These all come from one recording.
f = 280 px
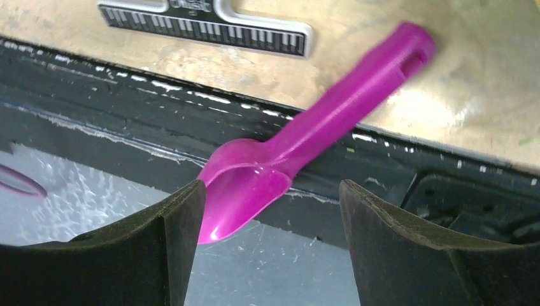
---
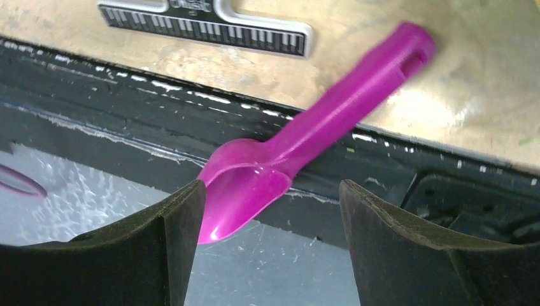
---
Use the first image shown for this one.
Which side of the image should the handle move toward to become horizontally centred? Left.
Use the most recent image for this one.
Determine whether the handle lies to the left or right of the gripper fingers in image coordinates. Right.
